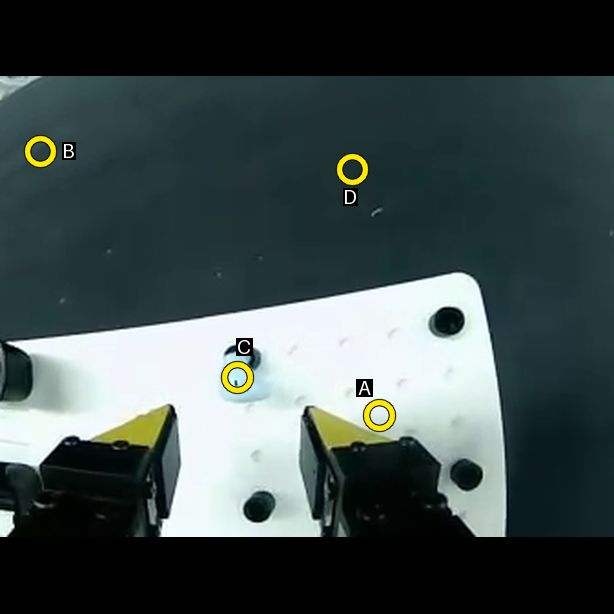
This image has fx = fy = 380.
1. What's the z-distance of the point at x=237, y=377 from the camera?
Approximately 119 millimeters.
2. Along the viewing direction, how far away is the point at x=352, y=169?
Approximately 174 millimeters.
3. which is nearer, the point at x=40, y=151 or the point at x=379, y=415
The point at x=379, y=415.
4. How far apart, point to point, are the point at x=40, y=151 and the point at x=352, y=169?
Approximately 209 millimeters.
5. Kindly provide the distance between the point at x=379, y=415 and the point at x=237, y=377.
Approximately 60 millimeters.
